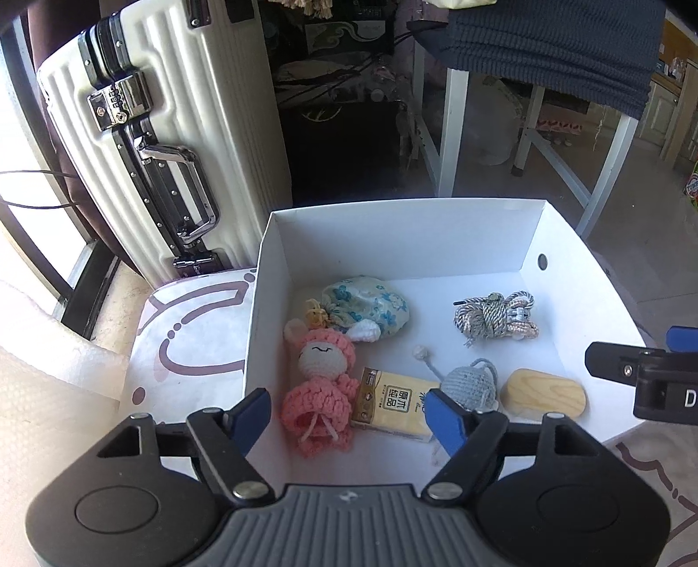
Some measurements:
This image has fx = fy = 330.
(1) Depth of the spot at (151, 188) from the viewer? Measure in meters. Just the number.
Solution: 0.336
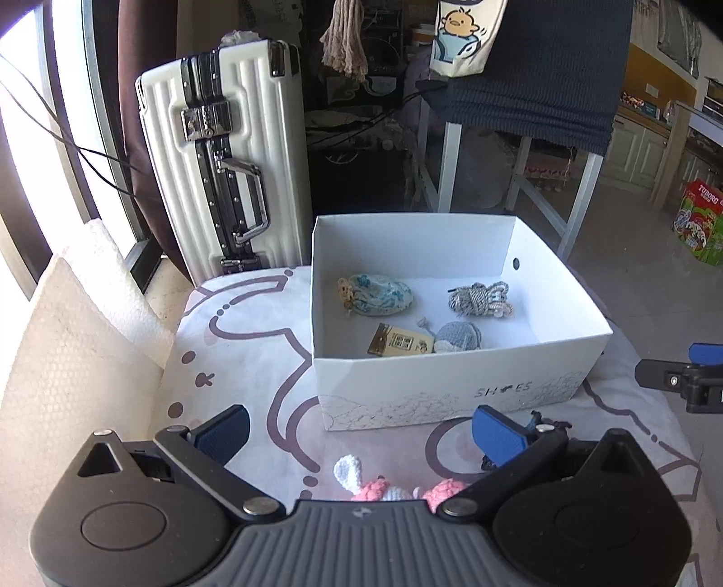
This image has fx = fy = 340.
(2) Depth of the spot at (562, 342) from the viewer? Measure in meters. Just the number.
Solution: 0.276
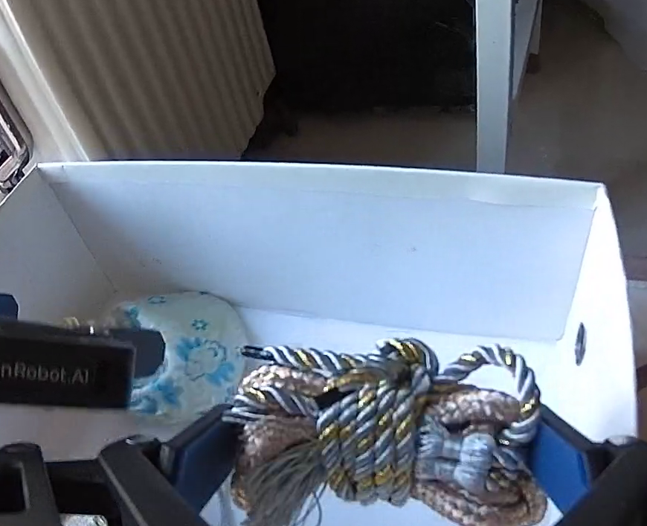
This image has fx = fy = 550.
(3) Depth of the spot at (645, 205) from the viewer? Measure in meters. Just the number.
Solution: 0.592
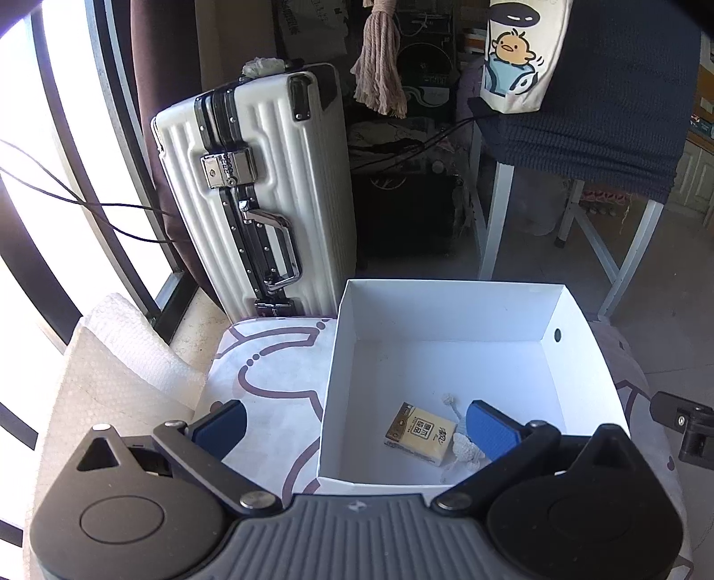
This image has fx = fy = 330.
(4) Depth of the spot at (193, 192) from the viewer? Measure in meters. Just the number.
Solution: 0.405
